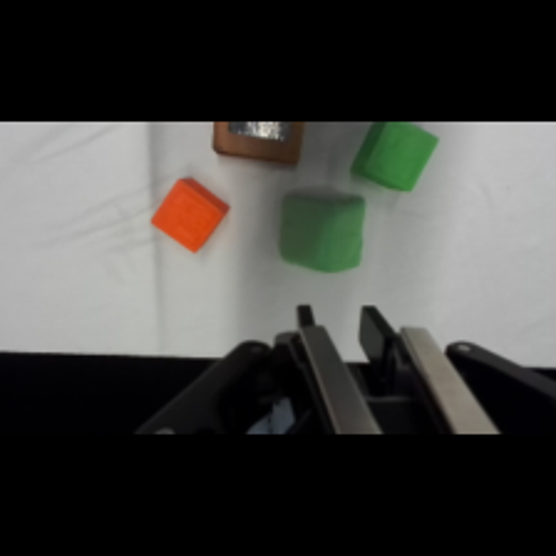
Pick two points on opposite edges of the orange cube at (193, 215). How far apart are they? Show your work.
Physical size ≈ 5.8 cm
Endpoints: (165, 196), (214, 230)
Apparent size = sqrt((214 - 165)^2 + (230 - 196)^2) = 60 px
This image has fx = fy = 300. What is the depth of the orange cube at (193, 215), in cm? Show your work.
Depth = focal length * physical size / apparent size = 300 * 5.8 / 60 = 29.0 cm
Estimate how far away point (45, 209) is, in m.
0.346
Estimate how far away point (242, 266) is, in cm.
37.8
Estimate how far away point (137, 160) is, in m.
0.333
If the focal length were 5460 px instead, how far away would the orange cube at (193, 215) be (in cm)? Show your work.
Depth = focal length * physical size / apparent size = 5460 * 5.8 / 60 = 527.8 cm
